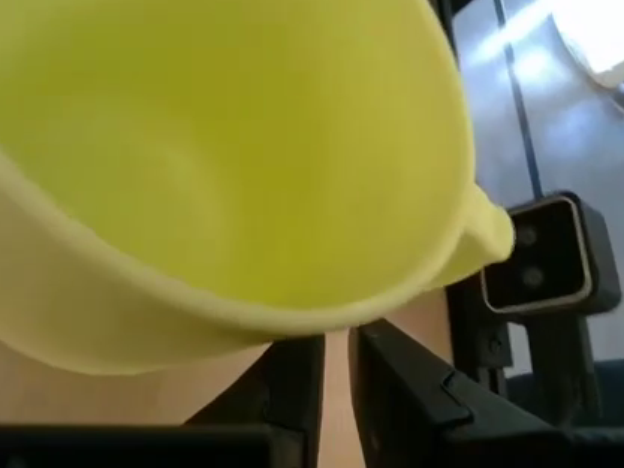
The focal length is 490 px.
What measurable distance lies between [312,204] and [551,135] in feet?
8.44

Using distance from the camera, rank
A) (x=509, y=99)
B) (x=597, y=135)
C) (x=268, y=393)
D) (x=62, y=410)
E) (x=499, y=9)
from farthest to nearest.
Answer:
(x=597, y=135) > (x=499, y=9) > (x=509, y=99) > (x=62, y=410) > (x=268, y=393)

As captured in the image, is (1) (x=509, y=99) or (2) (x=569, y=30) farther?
(2) (x=569, y=30)

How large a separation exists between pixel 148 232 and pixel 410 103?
0.08 meters

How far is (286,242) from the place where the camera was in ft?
0.41

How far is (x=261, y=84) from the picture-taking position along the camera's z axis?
12.6 cm

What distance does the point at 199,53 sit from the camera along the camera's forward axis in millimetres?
124

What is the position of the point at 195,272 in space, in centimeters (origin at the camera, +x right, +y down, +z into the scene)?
(-3.2, 1.1, 13.3)

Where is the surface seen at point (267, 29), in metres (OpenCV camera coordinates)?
(-0.011, -0.049, 0.116)

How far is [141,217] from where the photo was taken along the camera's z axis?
0.437ft

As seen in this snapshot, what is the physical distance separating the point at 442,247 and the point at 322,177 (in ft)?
0.15

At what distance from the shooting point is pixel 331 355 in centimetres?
17.0

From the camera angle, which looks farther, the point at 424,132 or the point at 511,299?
the point at 511,299

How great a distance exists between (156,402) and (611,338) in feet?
7.81

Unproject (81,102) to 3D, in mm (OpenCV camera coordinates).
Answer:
(-63, -36, 131)

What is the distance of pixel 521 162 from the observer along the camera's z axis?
2.12 m

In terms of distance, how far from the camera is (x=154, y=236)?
13.3 cm

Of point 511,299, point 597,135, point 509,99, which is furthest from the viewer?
point 597,135

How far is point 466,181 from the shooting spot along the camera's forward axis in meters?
0.09

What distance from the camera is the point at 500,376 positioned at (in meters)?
0.21

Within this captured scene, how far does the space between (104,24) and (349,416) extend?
0.459ft

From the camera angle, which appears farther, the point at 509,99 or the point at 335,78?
the point at 509,99
